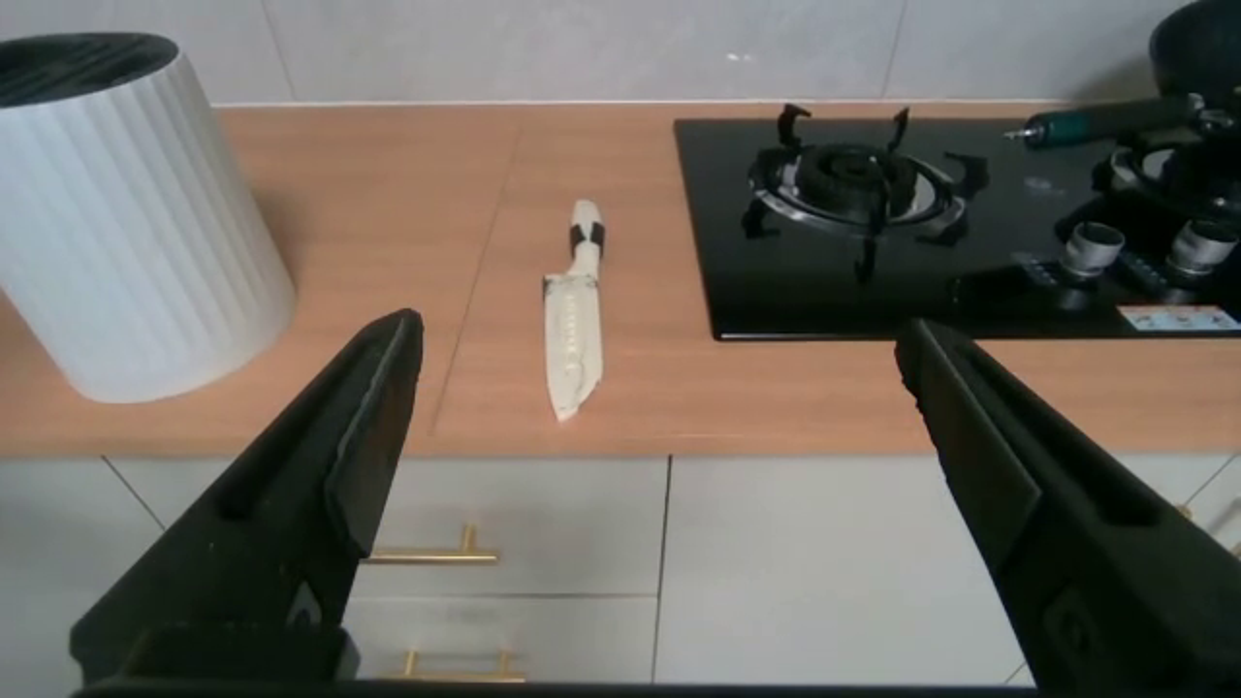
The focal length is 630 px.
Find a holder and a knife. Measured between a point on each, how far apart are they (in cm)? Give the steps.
Holder: pixel (127, 223), depth ≈ 35.2 cm
Knife: pixel (576, 336), depth ≈ 44.7 cm
Gap across the image ≈ 25.5 cm
Depth gap = 44.7 - 35.2 = 9.5 cm
Total distance = sqrt(gap across the image^2 + depth gap^2) = sqrt(25.5^2 + 9.5^2) = 27.2 cm
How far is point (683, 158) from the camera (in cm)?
67.9
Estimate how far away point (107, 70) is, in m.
0.355
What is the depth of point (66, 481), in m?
0.426
